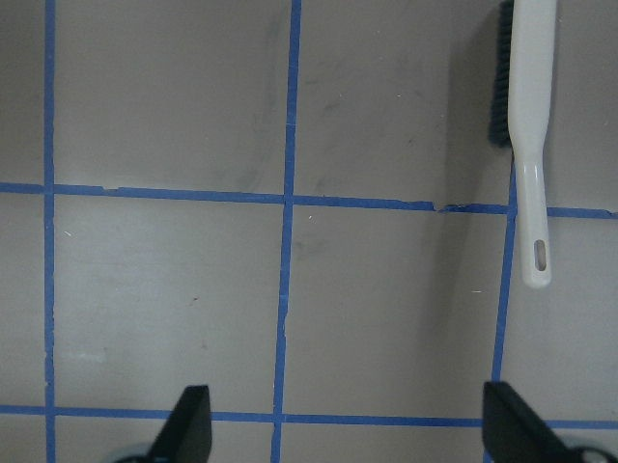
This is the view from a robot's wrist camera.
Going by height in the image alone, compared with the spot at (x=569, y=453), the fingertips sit higher.
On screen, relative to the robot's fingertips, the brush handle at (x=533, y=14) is higher.
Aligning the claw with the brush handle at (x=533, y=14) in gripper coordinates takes 19 centimetres right and 23 centimetres up.
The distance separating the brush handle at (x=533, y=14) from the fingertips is 40 centimetres.
